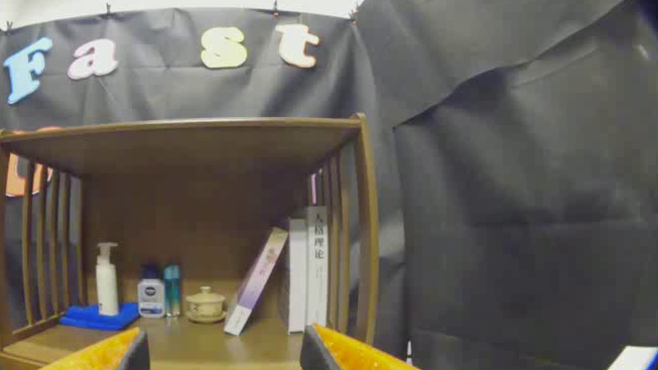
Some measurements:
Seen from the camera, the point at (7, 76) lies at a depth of 832 mm.
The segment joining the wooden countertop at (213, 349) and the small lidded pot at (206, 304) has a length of 154 mm.
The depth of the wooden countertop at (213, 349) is 437 mm.
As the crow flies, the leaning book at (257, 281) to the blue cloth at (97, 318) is 329 mm.
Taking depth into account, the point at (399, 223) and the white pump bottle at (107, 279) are 958 mm apart.
